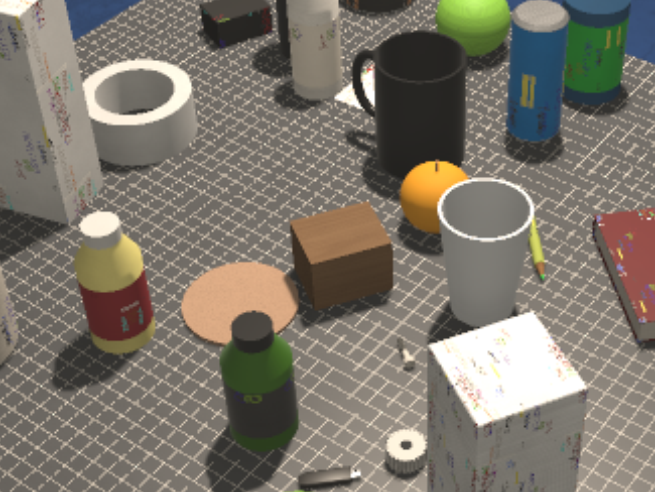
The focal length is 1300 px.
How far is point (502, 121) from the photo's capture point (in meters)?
1.283

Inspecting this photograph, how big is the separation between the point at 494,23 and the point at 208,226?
376 millimetres

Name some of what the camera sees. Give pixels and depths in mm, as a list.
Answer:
- bottle [113, 285]: 1025 mm

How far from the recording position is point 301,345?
1070mm

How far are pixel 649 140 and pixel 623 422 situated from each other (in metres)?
0.364

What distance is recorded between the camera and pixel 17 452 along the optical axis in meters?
1.004

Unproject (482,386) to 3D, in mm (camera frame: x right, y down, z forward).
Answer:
(93, 84, 773)

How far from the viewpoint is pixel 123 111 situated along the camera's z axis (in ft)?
4.333

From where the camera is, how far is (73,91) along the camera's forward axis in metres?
1.149

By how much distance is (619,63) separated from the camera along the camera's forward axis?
4.188ft

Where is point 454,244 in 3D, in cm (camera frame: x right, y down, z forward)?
(10.0, -0.1, 101.5)

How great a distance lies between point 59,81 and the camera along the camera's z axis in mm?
1125

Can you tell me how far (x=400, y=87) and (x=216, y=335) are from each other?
275 millimetres

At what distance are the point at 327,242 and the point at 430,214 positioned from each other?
10.3 centimetres

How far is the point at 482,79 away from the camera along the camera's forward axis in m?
1.338
